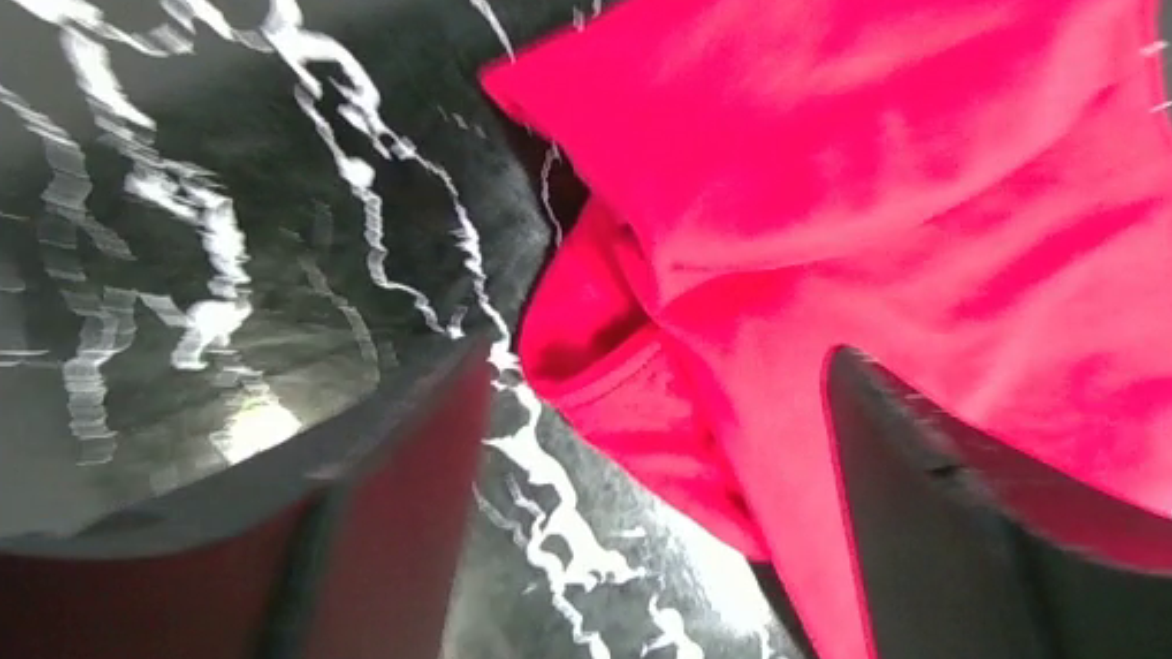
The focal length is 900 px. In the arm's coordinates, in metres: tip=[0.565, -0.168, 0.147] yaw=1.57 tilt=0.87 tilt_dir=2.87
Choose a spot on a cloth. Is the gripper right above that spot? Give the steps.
Cloth: at (878, 132)
Where the gripper would land: (527, 294)
Offset right in the picture ≈ 0.091 m
Offset up in the picture ≈ 0.049 m
Picture right, in the arm's axes = (cos(yaw), sin(yaw)) = (cos(1.57), sin(1.57)) = (0.001, 1.000)
Picture up, in the arm's axes = (-sin(yaw), cos(yaw)) = (-1.000, 0.001)
Move = offset right · picture right + offset up · picture up = 0.091 · (0.001, 1.000) + 0.049 · (-1.000, 0.001) = (-0.049, 0.091) m
Target = tip + move = (0.565, -0.168) + (-0.049, 0.091) = (0.516, -0.077) m
Distance to move = √((-0.049)² + 0.091²) = 0.103 m
Lined up (within 0.02 m)? 0.103 ≥ 0.02, so no
